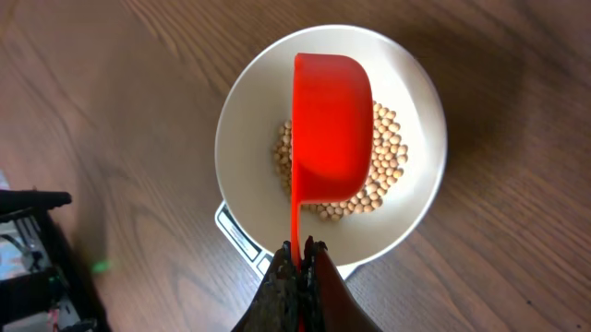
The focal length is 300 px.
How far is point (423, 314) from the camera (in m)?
0.261
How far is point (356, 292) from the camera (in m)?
0.287
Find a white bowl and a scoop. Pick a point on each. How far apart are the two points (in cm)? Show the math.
White bowl: pixel (366, 234), depth ≈ 21.7 cm
Scoop: pixel (331, 110), depth ≈ 9.0 cm
Difference across the image ≈ 7.9 cm
Depth difference = 21.7 − 9.0 = 12.7 cm
Distance = √(difference across the image² + depth difference²) = √(7.9² + 12.7²) = 15.0 cm
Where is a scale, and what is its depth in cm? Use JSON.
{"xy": [235, 236], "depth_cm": 33.3}
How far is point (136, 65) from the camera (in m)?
0.442
